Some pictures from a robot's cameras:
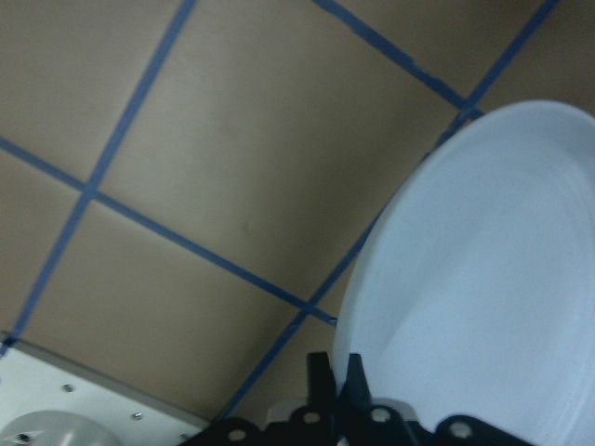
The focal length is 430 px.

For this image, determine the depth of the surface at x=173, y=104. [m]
The depth is 0.295 m.

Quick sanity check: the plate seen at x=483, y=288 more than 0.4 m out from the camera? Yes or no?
no

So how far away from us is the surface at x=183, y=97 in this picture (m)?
0.295 m, roughly.

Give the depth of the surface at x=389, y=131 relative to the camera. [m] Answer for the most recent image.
Maybe 0.317 m.

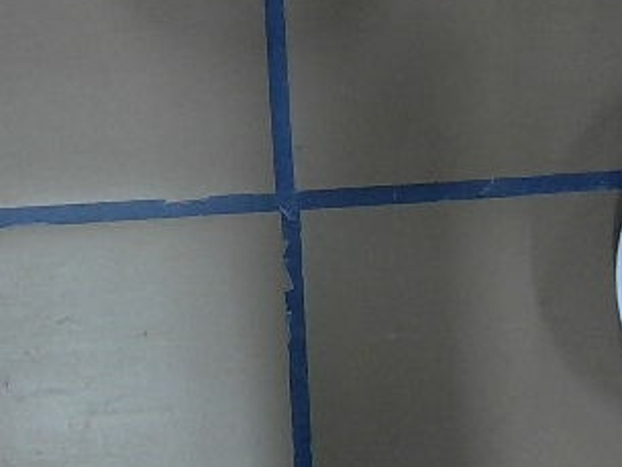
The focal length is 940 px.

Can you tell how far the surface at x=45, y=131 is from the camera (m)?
I'd say 0.473 m.

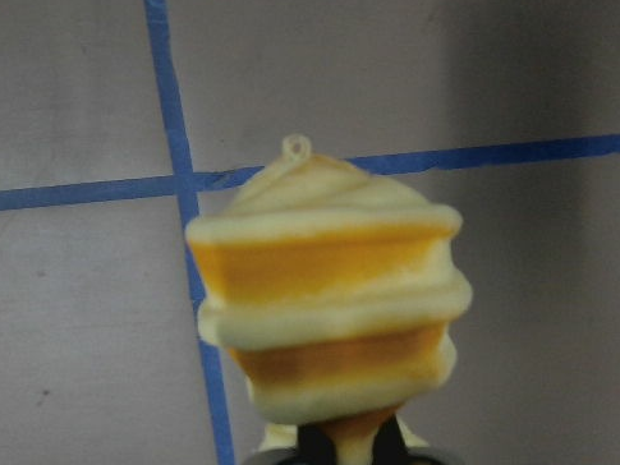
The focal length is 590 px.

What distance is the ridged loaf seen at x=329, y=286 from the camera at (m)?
It's 0.121 m away.

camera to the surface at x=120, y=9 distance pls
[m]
Roughly 0.267 m from the viewpoint.

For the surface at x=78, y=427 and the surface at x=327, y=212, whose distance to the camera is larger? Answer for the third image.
The surface at x=78, y=427, by depth.

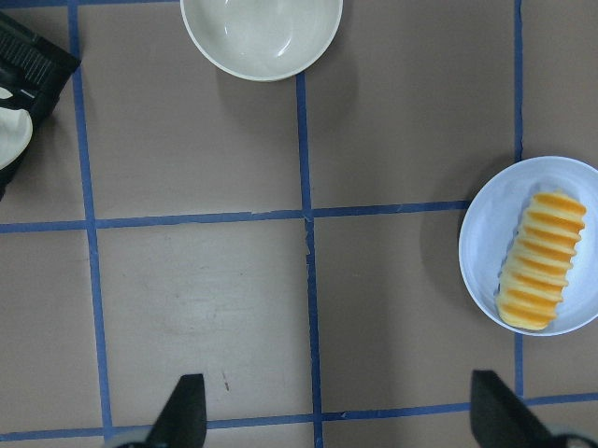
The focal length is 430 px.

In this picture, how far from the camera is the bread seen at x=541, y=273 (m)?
Approximately 0.468 m.

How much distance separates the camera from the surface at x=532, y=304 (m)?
0.465 m or so.

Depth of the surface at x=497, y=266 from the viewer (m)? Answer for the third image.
About 0.306 m.

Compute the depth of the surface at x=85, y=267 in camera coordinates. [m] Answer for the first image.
It's 0.329 m away.

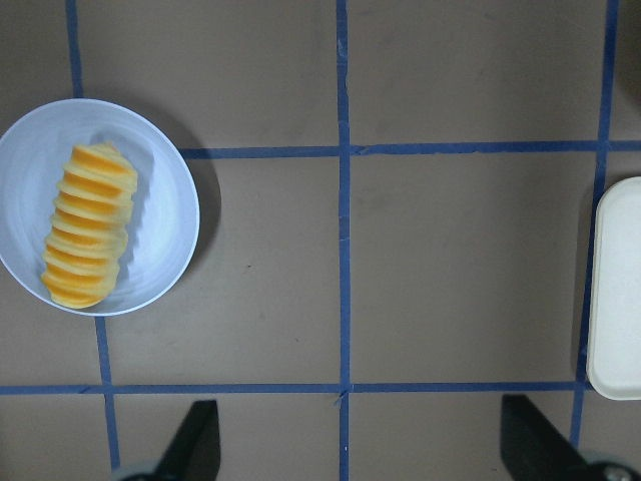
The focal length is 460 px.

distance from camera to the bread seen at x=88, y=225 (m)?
Looks like 0.403 m.

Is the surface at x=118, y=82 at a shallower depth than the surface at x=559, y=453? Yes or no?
no

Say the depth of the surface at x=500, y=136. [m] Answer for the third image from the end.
Depth: 0.285 m.

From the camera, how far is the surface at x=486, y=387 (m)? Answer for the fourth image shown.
About 0.133 m from the camera.

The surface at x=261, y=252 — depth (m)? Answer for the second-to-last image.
I'd estimate 0.492 m.

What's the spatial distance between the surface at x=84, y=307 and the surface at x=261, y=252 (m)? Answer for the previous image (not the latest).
It comes to 0.213 m.

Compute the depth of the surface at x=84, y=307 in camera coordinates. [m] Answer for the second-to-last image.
Estimated at 0.496 m.

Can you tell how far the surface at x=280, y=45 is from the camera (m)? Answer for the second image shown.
It's 0.479 m away.

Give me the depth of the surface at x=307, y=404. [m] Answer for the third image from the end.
0.123 m.

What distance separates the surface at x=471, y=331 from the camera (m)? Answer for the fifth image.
0.464 m from the camera.

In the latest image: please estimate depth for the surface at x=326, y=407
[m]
About 0.480 m from the camera.

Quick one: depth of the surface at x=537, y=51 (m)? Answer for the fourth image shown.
I'd say 0.475 m.

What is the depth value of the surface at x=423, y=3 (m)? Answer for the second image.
It's 0.483 m away.

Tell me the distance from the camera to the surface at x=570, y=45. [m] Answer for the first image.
Around 0.311 m.

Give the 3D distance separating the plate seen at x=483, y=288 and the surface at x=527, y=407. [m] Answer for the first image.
Straight line: 0.073 m.

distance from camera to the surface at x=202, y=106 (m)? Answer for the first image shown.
0.298 m from the camera.

